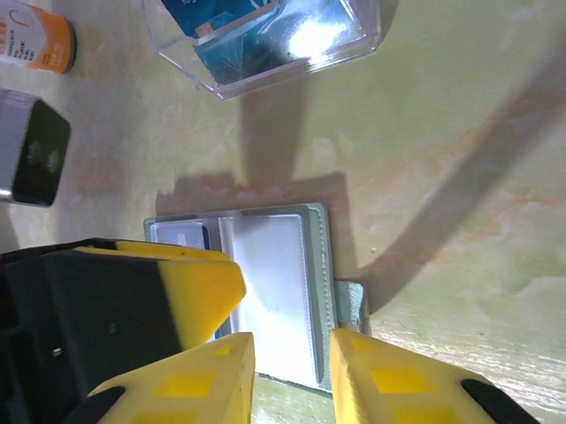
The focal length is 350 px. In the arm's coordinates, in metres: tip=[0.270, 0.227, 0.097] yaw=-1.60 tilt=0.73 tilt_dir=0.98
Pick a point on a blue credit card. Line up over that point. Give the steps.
Blue credit card: pixel (181, 237)
Where the gripper would land: (400, 278)
Error right in the picture: about -0.141 m
Error up in the picture: about 0.012 m
Picture right, in the arm's axes = (cos(yaw), sin(yaw)) = (cos(-1.60), sin(-1.60)) = (-0.029, -1.000)
Picture up, in the arm's axes = (-sin(yaw), cos(yaw)) = (1.000, -0.029)
Move = error right * picture right + error up * picture up = -0.141 * (-0.029, -1.000) + 0.012 * (1.000, -0.029) = (0.016, 0.141) m
Goal = tip + move = (0.270, 0.227) + (0.016, 0.141) = (0.286, 0.368) m
Distance to move = sqrt(0.016^2 + 0.141^2) = 0.142 m
Lined up already (within 0.02 m)? 0.142 >= 0.02, so no
